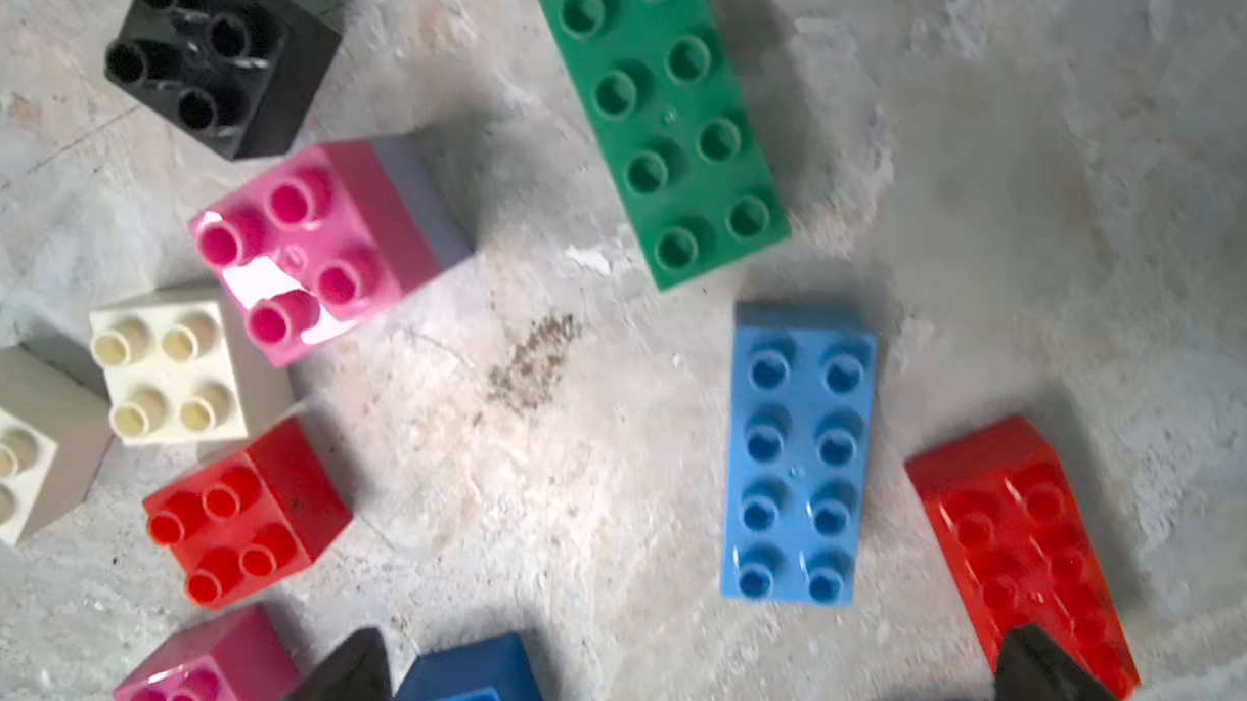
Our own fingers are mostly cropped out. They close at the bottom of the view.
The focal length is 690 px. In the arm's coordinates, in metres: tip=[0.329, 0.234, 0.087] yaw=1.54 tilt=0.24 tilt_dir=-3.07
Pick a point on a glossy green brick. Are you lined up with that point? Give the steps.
Glossy green brick: at (630, 16)
Going straight down, the gripper lands at: (691, 410)
Error right in the image ≈ -0.013 m
Error up in the image ≈ 0.086 m
Image right, in the arm's axes = (cos(yaw), sin(yaw)) = (cos(1.54), sin(1.54)) = (0.031, 1.000)
Image up, in the arm's axes = (-sin(yaw), cos(yaw)) = (-1.000, 0.031)
Move = error right · image right + error up · image up = -0.013 · (0.031, 1.000) + 0.086 · (-1.000, 0.031) = (-0.086, -0.010) m
Goal = tip + move = (0.329, 0.234) + (-0.086, -0.010) = (0.243, 0.224) m
Distance to move = √((-0.086)² + (-0.010)²) = 0.087 m
Lined up (within 0.02 m)? 0.087 ≥ 0.02, so no
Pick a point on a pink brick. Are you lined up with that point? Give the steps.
Pink brick: at (221, 673)
Going straight down, the gripper lands at: (691, 410)
Error right in the image ≈ -0.118 m
Error up in the image ≈ -0.062 m
Image right, in the arm's axes = (cos(yaw), sin(yaw)) = (cos(1.54), sin(1.54)) = (0.031, 1.000)
Image up, in the arm's axes = (-sin(yaw), cos(yaw)) = (-1.000, 0.031)
Move = error right · image right + error up · image up = -0.118 · (0.031, 1.000) + (-0.062) · (-1.000, 0.031) = (0.058, -0.120) m
Goal = tip + move = (0.329, 0.234) + (0.058, -0.120) = (0.387, 0.114) m
Distance to move = √(0.058² + (-0.120)²) = 0.133 m
Lined up (within 0.02 m)? 0.133 ≥ 0.02, so no
